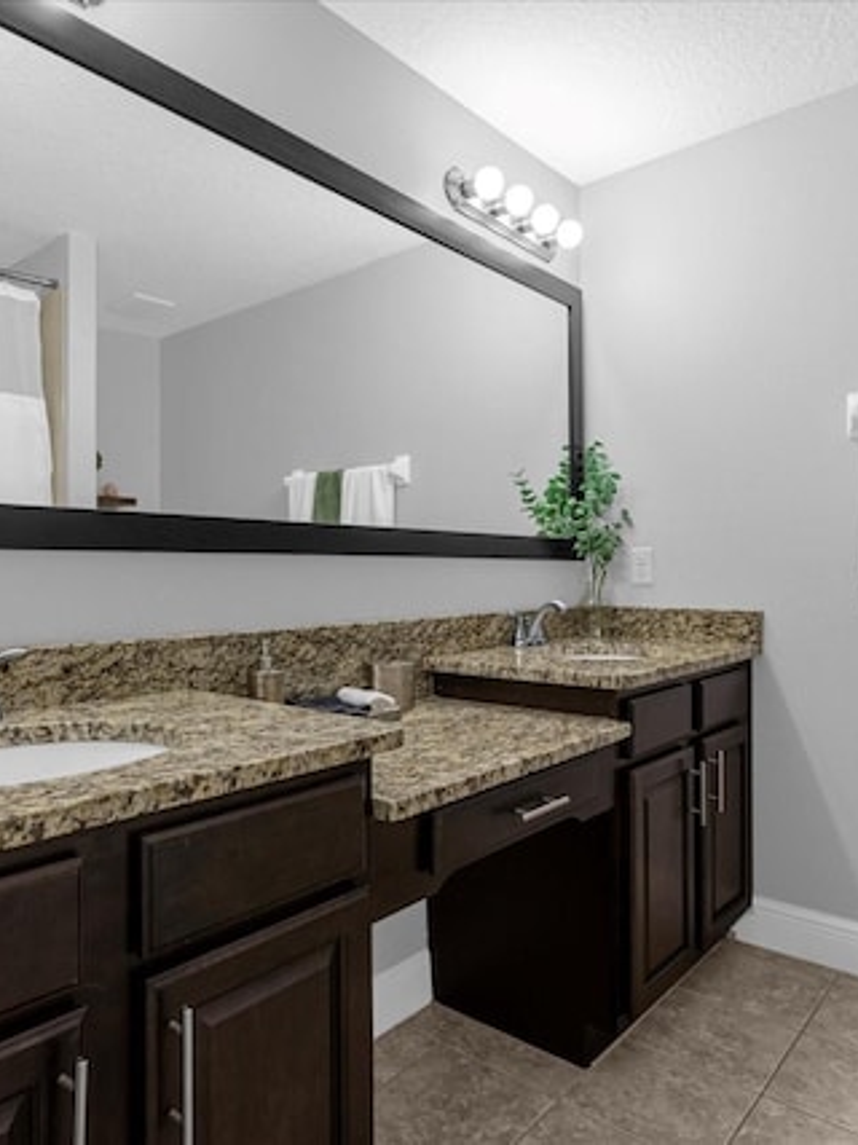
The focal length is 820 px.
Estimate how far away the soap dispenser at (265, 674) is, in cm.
159.7
